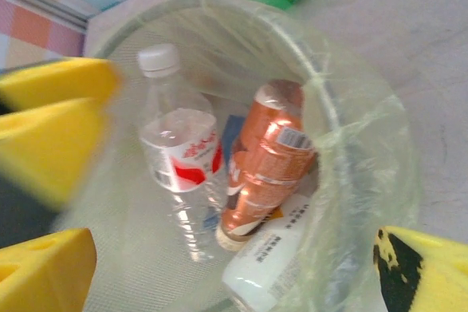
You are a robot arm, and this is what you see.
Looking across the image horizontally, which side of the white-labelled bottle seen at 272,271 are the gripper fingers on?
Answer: Left
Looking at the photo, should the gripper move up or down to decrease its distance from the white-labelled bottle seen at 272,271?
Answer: Down
